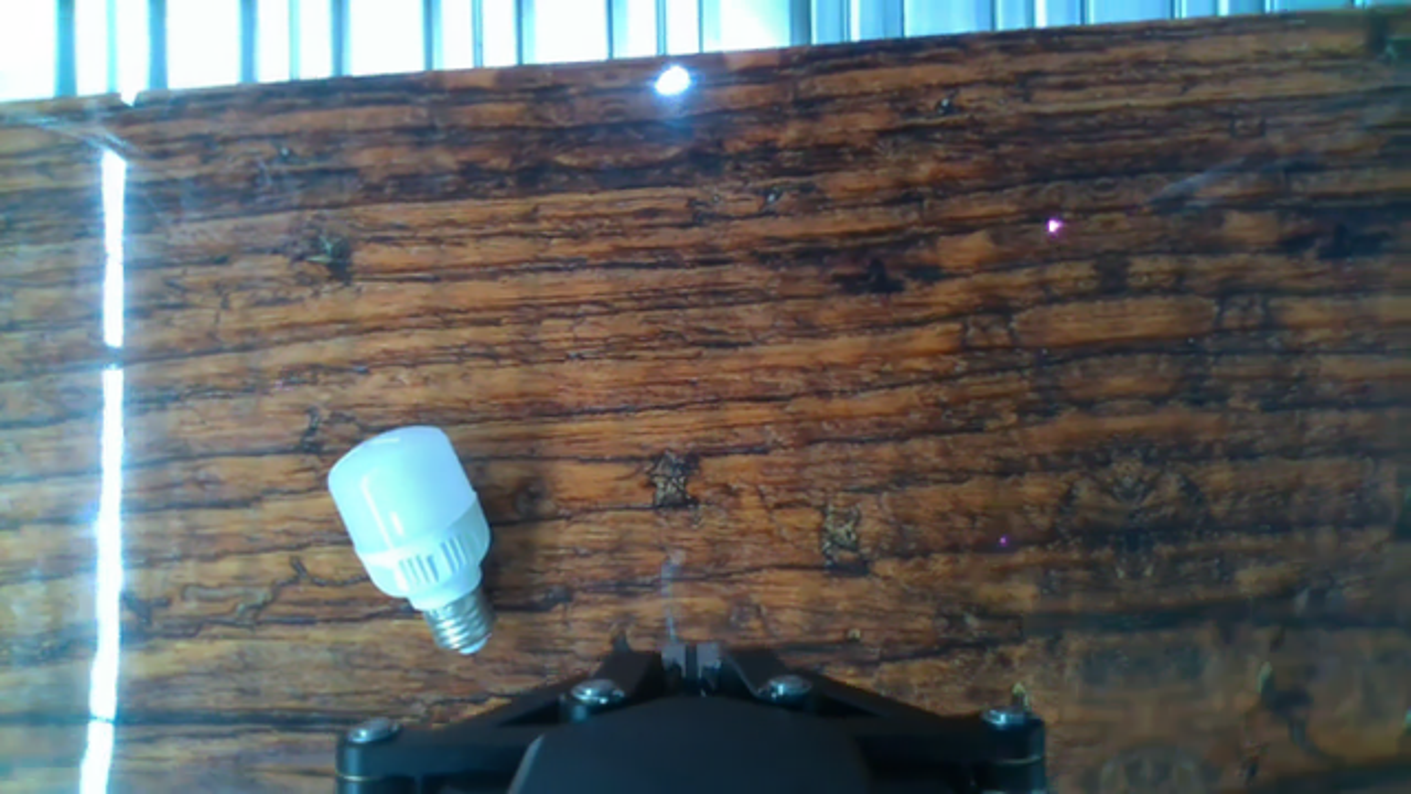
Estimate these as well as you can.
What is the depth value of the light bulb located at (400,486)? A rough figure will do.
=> 380 mm.
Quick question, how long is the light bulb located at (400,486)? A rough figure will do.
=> 96 mm.
